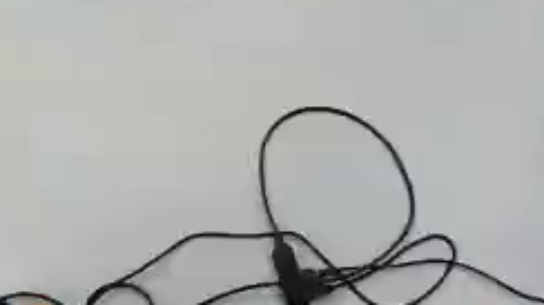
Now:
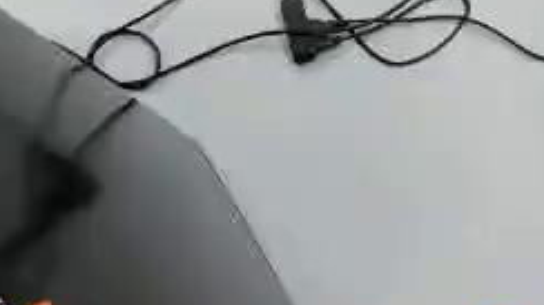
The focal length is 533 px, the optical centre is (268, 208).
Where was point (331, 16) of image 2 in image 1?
[322, 265]
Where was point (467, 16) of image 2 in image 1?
[454, 260]
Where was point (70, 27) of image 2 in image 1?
[67, 281]
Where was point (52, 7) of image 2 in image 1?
[51, 262]
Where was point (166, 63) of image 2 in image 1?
out of view
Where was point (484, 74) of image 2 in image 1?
out of view
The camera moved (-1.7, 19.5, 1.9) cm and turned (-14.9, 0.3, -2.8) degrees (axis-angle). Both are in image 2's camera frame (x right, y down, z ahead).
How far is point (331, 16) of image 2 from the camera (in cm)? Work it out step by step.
Match in image 1: (322, 265)
Lens distortion: small
With the camera's turn undone = (322, 265) rotated by (14.9, -0.3, 2.8) degrees = (320, 128)
Parallax in y = 128 - 16 = 112 px
Pixels from centre = 128 - 208 = -80 px
Depth = (focal length * move down - pixels from centre * move ahead) / parallax = (533 * 19.5 - (-80) * 1.9) / 112 = (10393.5 - (-152)) / 112 = 10545.5 / 112 = 94.2 cm
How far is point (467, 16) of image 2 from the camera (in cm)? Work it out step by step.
Match in image 1: (454, 260)
Lens distortion: small
With the camera's turn undone = (454, 260) rotated by (14.9, -0.3, 2.8) degrees = (453, 130)
Parallax in y = 130 - 16 = 114 px
Pixels from centre = 130 - 208 = -78 px
Depth = (focal length * move down - pixels from centre * move ahead) / parallax = (533 * 19.5 - (-78) * 1.9) / 114 = (10393.5 - (-148.2)) / 114 = 10541.7 / 114 = 92.5 cm
